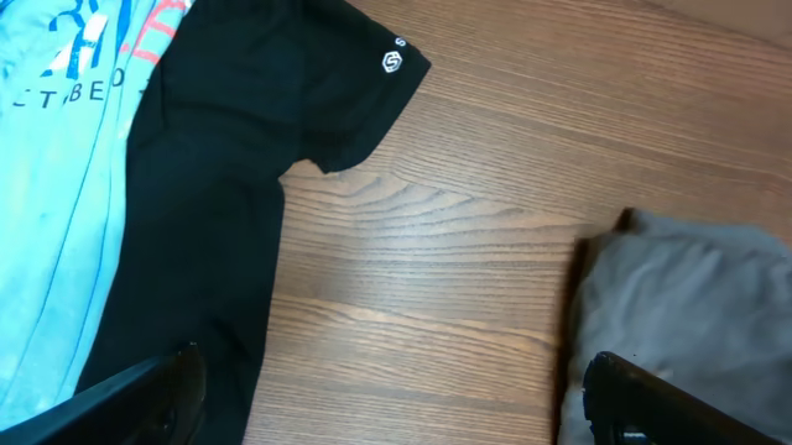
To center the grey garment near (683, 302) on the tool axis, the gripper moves 0.286 metres right and 0.174 metres down.
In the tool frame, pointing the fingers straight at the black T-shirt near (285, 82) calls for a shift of 0.097 metres left and 0.030 metres up.
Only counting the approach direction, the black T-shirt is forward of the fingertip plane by 0.293 metres.
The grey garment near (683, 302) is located 0.420 metres from the end effector's fingertips.
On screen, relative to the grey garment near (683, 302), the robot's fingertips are lower.
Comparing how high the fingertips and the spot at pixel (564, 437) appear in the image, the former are higher.
